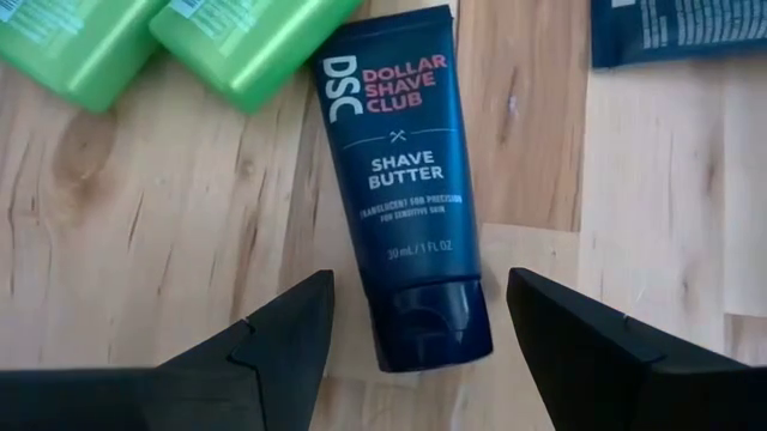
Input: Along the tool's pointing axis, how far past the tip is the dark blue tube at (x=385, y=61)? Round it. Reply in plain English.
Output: That'd be 1 inch.
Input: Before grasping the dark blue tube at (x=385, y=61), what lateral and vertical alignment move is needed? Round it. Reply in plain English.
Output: Shift it 0 inches to the left and 2 inches up.
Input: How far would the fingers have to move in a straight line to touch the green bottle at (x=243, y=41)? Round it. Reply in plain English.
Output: Around 3 inches, I'd say.
